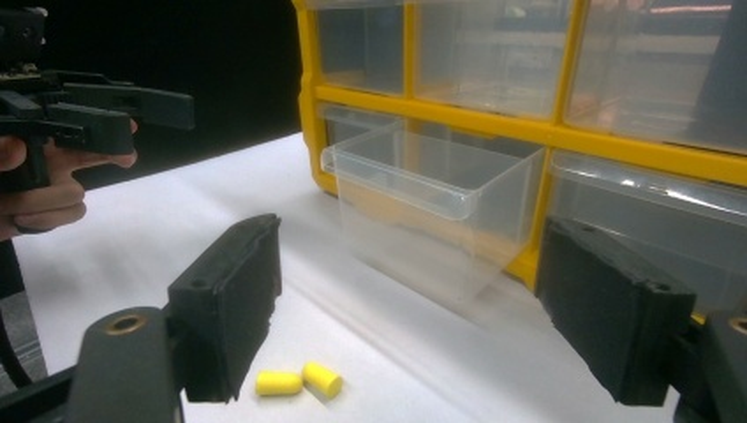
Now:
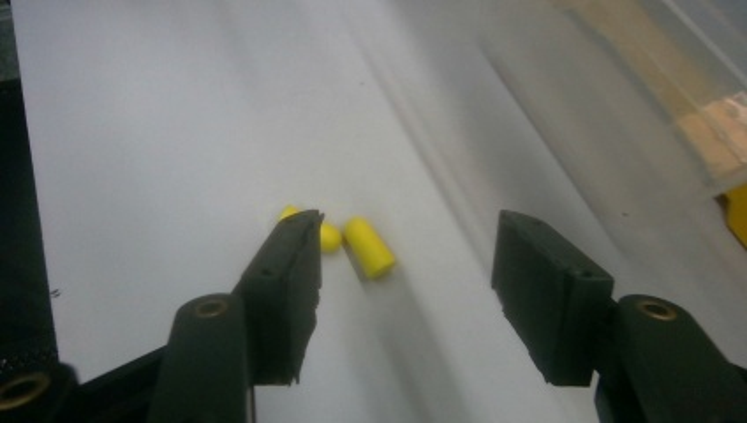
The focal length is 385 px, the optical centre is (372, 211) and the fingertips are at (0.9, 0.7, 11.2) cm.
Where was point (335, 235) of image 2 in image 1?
[297, 379]
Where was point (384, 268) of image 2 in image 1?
[334, 384]
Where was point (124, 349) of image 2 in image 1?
out of view
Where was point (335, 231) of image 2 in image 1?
[297, 377]
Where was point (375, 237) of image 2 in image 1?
[322, 367]
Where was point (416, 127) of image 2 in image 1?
[330, 307]
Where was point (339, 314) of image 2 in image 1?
out of view
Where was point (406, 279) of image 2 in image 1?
[353, 388]
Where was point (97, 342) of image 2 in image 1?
out of view
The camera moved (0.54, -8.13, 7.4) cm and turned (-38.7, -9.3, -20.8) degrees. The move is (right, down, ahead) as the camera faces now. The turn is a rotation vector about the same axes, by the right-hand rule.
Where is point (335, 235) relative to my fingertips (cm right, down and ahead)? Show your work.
In image 1: (297, 379)
Lens distortion: small
Corrected for the turn = (297, 379) rotated by (38.7, 9.3, 20.8) degrees = (358, 87)
Shift in y = 87 − 235 = -148 px
Pixels from centre = 87 − 211 = -124 px
Depth = (focal length × move down − pixels from centre × move ahead) ÷ shift = (385 × (-8.13) − (-124) × 7.4) ÷ (-148) = (-3130.05 − (-917.6)) ÷ (-148) = -2212.45 ÷ (-148) = 14.9 cm
Right of the camera = (x − centre x) × depth ÷ focal length = (335 − 372) × 14.9 ÷ 385 = -1.4 cm
Down from the camera = (y − centre y) × depth ÷ focal length = (235 − 211) × 14.9 ÷ 385 = 0.9 cm
Offset = (right, down, depth) − fingertips = (-1.4, 0.9, 14.9) − (0.9, 0.7, 11.2) = (-2.3, 0.2, 3.7) cm
Between the fingers? no
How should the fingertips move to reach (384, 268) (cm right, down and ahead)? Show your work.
In image 1: (334, 384)
Lens distortion: small
Corrected for the turn = (334, 384) rotated by (38.7, 9.3, 20.8) degrees = (389, 104)
Shift in y = 104 − 268 = -164 px
Pixels from centre = 104 − 211 = -107 px
Depth = (focal length × move down − pixels from centre × move ahead) ÷ shift = (385 × (-8.13) − (-107) × 7.4) ÷ (-164) = (-3130.05 − (-791.8)) ÷ (-164) = -2338.25 ÷ (-164) = 14.3 cm
Right of the camera = (x − centre x) × depth ÷ focal length = (384 − 372) × 14.3 ÷ 385 = 0.4 cm
Down from the camera = (y − centre y) × depth ÷ focal length = (268 − 211) × 14.3 ÷ 385 = 2.1 cm
Offset = (right, down, depth) − fingertips = (0.4, 2.1, 14.3) − (0.9, 0.7, 11.2) = (-0.5, 1.4, 3.1) cm
Between the fingers? no
